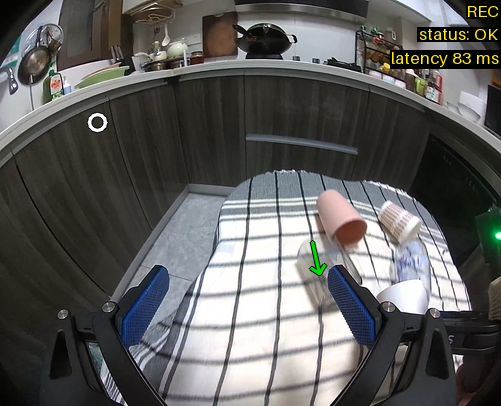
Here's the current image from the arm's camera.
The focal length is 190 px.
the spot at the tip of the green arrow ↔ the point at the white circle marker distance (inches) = 29.2
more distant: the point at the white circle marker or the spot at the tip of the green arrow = point at the white circle marker
